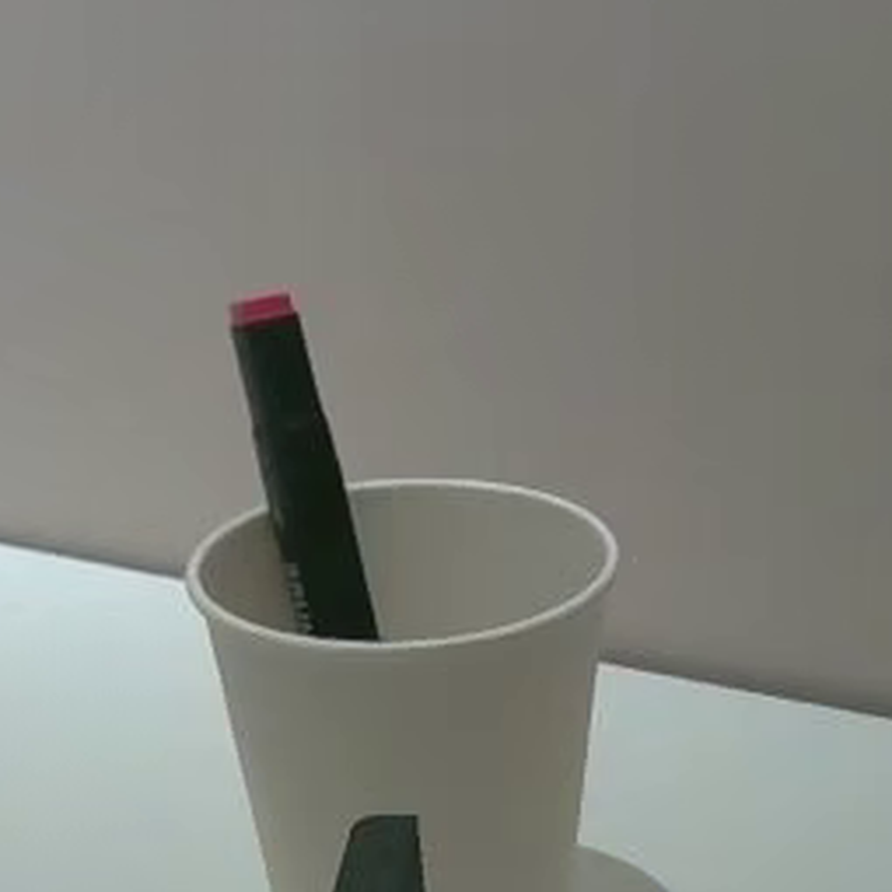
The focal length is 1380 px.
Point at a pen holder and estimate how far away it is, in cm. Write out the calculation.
Location: (449, 722)
Edge pixels: (257, 814), (588, 724)
Span in pixels = √((588 − 257)² + (814 − 724)²) = 343 px
True span ≈ 7.0 cm
Distance from the camera = focal length × true span ÷ span in pixels = 1380 × 7.0 ÷ 343 = 28.2 cm
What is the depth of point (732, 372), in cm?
43.1
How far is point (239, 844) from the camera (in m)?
0.382
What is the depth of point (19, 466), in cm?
55.8
